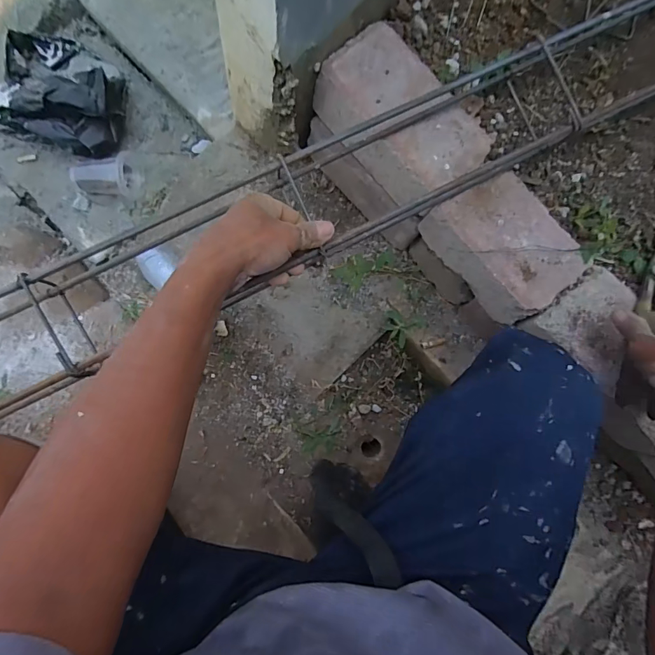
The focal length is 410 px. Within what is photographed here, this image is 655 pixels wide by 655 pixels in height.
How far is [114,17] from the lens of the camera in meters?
0.664

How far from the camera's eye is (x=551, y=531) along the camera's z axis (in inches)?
13.54

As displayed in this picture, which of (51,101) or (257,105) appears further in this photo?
(51,101)

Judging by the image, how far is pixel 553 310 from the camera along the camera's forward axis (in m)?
0.474

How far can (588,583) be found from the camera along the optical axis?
0.566 meters

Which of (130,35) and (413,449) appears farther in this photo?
(130,35)

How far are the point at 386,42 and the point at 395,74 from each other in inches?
1.63

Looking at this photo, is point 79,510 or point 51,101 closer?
point 79,510

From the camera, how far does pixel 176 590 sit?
0.348m

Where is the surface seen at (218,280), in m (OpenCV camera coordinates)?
(-0.084, -0.036, 0.318)

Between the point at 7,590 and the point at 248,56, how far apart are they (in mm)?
497

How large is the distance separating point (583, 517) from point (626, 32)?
639mm

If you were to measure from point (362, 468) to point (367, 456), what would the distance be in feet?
0.065

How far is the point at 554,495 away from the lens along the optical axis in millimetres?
342

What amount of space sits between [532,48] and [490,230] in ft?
0.607

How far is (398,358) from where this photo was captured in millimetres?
666

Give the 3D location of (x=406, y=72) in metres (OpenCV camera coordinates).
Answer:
(0.091, -0.296, 0.481)

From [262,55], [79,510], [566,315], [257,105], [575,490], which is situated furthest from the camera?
[257,105]

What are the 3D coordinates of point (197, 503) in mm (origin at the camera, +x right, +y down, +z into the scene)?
(-195, 263, 620)

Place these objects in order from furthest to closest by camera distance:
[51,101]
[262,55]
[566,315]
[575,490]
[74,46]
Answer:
[74,46], [51,101], [566,315], [262,55], [575,490]

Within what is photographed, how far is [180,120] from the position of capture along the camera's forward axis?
71.1cm

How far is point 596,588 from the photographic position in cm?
56.2

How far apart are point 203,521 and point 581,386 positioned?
535 mm
